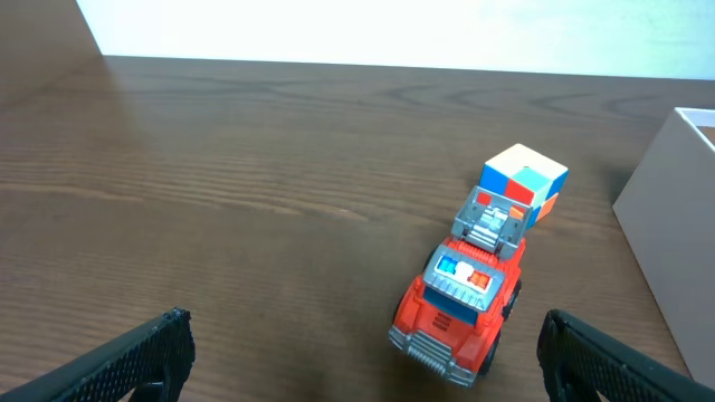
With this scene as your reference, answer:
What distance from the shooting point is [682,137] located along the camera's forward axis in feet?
0.822

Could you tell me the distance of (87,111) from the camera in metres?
0.488

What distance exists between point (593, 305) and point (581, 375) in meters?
0.222

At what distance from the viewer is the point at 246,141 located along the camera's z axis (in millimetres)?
427

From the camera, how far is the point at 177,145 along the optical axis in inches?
16.64

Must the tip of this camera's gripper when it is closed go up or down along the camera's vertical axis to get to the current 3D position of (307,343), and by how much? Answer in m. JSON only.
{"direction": "down", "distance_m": 0.062}

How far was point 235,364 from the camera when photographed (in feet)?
0.766

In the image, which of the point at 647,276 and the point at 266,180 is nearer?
the point at 647,276

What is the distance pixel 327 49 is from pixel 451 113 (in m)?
0.245

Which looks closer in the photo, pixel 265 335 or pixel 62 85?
pixel 265 335

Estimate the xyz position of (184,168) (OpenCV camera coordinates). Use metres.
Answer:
(-0.190, -0.037, 0.391)

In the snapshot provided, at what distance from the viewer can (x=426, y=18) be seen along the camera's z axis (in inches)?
21.06

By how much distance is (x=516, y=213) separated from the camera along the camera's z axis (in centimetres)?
22.1

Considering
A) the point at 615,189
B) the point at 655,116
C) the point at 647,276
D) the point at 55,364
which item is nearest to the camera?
the point at 55,364

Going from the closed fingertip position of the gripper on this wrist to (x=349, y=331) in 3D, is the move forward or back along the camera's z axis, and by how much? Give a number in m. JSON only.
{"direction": "forward", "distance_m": 0.155}

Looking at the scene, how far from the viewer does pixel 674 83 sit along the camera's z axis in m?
0.528

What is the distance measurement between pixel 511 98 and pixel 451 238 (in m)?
0.359

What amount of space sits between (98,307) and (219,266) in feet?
0.288

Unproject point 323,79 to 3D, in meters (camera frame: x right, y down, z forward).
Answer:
(-0.056, -0.185, 0.550)

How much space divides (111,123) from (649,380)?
0.563 metres

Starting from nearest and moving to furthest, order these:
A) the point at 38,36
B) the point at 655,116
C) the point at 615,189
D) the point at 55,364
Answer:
the point at 55,364, the point at 615,189, the point at 655,116, the point at 38,36

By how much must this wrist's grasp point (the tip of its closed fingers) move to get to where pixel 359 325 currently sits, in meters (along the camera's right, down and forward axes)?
(0.000, 0.053, 0.158)

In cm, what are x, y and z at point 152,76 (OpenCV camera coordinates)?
(-32.9, -19.9, 56.9)

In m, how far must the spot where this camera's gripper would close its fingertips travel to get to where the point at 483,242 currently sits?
0.133

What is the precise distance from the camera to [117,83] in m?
0.553

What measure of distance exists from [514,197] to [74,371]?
29.3cm

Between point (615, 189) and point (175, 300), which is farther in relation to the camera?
point (615, 189)
